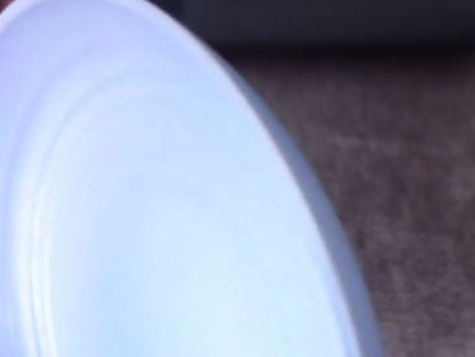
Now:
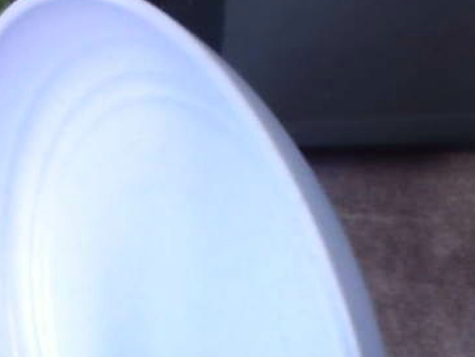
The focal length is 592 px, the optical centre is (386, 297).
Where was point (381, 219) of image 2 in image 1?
[383, 147]
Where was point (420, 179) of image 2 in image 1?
[435, 92]
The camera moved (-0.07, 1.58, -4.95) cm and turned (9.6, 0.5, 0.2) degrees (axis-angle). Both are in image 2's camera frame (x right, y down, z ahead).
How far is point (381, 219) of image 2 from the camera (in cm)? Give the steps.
Match in image 1: (383, 147)
Lens distortion: small
Corrected for the turn = (383, 147) rotated by (-9.6, -0.5, -0.2) degrees = (378, 249)
Parallax in y = 249 - 219 = 30 px
Pixels from centre = 249 - 297 = -48 px
Depth = (focal length · move down - pixels from centre · move ahead) / parallax = (592 · 1.58 - (-48) · (-4.95)) / 30 = (935.36 - 237.6) / 30 = 697.76 / 30 = 23.3 cm
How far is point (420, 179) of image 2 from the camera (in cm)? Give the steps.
Match in image 1: (435, 92)
Lens distortion: small
Corrected for the turn = (435, 92) rotated by (-9.6, -0.5, -0.2) degrees = (427, 198)
Parallax in y = 198 - 179 = 19 px
Pixels from centre = 198 - 297 = -99 px
Depth = (focal length · move down - pixels from centre · move ahead) / parallax = (592 · 1.58 - (-99) · (-4.95)) / 19 = (935.36 - 490.05) / 19 = 445.31 / 19 = 23.4 cm
